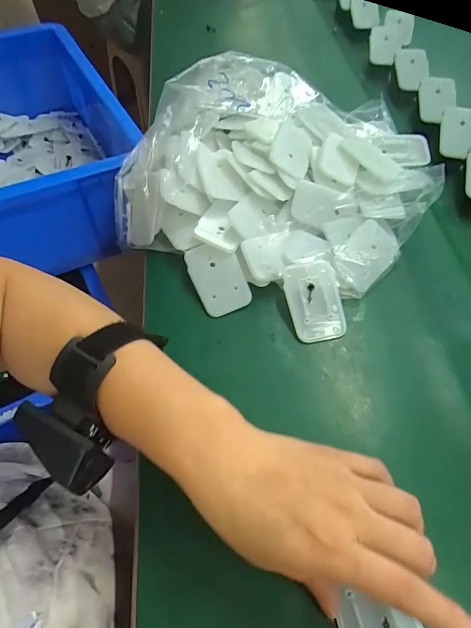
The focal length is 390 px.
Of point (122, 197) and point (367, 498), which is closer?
point (367, 498)

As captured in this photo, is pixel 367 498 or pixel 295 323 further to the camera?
pixel 295 323

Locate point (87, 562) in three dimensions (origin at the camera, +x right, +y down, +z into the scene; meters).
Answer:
(-0.108, 0.180, 0.284)

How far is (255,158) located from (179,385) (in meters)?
0.261

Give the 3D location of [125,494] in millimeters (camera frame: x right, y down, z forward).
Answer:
(-104, 171, 371)

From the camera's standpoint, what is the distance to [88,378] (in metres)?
0.233

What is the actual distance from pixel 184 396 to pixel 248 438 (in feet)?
0.142

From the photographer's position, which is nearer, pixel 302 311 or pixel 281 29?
pixel 302 311

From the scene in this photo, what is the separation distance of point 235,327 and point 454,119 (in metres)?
0.339

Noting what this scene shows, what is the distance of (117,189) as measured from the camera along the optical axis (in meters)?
0.406

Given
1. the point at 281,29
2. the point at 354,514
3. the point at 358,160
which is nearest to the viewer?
the point at 354,514

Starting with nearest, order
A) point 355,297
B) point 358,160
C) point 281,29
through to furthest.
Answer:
point 355,297
point 358,160
point 281,29

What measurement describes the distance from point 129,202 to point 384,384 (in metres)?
0.287

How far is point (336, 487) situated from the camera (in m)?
0.211

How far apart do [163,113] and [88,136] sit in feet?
0.828

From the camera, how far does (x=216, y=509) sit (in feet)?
0.671

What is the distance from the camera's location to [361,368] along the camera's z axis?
31.0cm

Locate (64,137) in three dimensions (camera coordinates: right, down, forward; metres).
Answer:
(-0.260, -0.269, 0.595)

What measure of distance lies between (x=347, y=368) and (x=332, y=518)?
0.134 metres

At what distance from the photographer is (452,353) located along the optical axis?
303mm

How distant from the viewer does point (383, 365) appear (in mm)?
308

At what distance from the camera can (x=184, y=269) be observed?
0.360 metres

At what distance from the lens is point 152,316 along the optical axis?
0.358 meters
